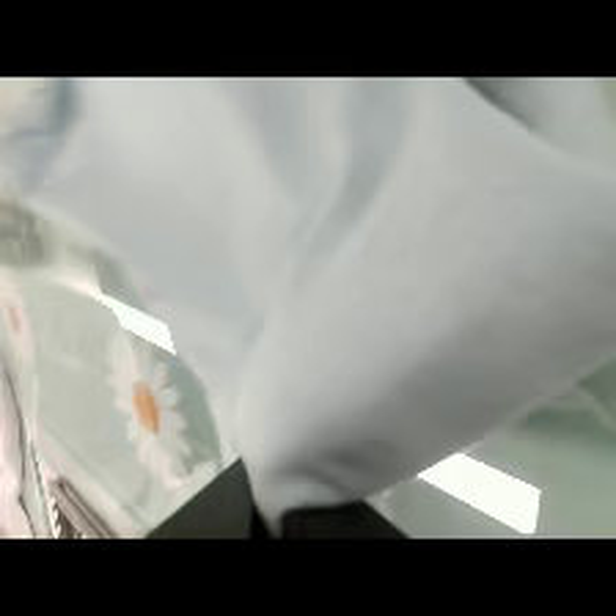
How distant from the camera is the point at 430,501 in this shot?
24.5 centimetres

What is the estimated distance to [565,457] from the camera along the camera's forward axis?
0.627ft

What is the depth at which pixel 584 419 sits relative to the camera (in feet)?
0.60

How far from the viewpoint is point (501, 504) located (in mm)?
216

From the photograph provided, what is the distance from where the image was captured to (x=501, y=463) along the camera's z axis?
212mm

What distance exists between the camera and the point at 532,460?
202mm

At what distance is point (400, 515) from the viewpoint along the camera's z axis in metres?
0.26

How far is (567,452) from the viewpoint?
0.623 feet

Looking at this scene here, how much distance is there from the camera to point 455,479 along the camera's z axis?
9.12 inches

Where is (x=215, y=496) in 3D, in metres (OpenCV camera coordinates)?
(-0.013, 0.037, 0.153)

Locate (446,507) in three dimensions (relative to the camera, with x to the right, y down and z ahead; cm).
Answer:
(6.8, 6.2, 23.8)
